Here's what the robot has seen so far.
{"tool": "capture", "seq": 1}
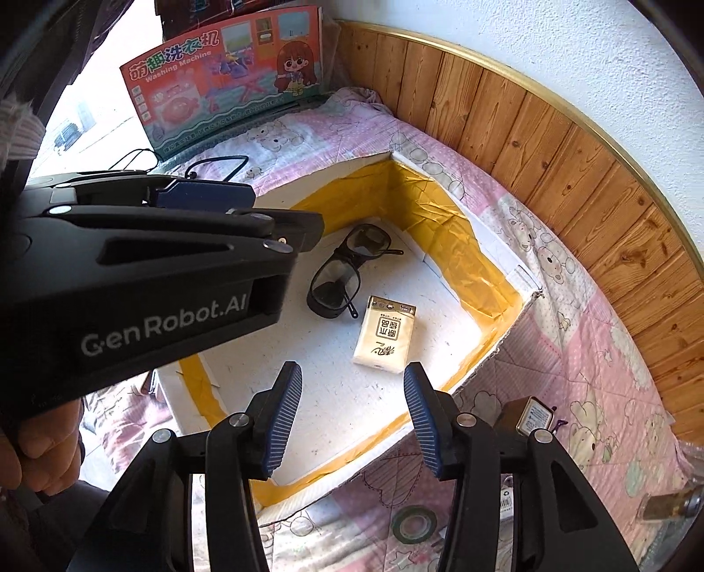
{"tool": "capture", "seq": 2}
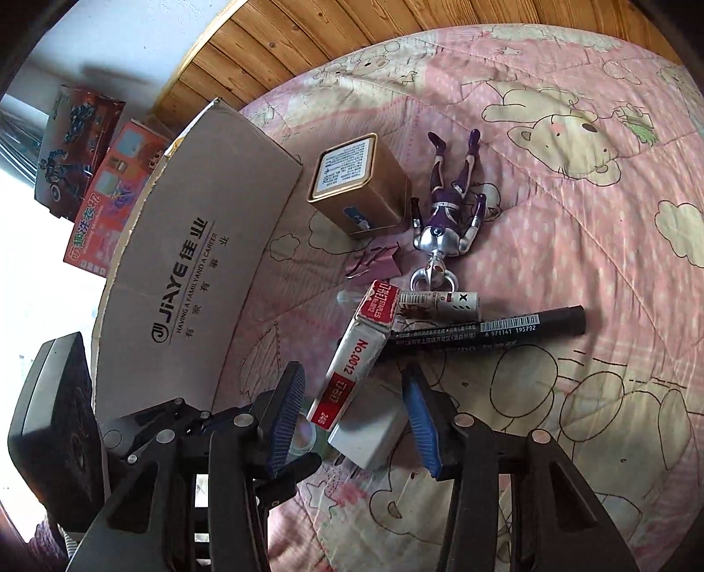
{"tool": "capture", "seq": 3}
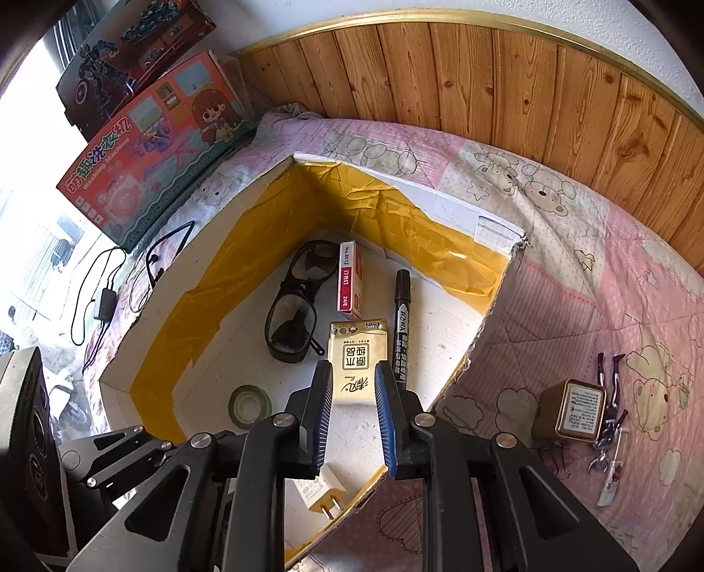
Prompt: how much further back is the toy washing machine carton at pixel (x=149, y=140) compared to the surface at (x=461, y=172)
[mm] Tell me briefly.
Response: Depth difference is 88 mm.

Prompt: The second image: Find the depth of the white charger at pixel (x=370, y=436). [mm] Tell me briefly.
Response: The camera is 120 mm from the white charger at pixel (x=370, y=436).

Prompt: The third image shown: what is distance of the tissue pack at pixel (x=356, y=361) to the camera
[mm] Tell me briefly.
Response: Close to 222 mm.

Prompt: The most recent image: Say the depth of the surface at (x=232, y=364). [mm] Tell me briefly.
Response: That's 277 mm.

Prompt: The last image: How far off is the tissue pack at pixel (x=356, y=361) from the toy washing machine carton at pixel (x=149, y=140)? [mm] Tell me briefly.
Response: Around 656 mm, point to point.

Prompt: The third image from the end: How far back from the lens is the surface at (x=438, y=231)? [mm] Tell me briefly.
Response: It's roughly 290 mm from the lens.

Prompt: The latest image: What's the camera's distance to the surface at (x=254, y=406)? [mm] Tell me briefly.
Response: It's about 242 mm away.

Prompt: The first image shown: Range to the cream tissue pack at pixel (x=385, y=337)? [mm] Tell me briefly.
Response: Close to 274 mm.

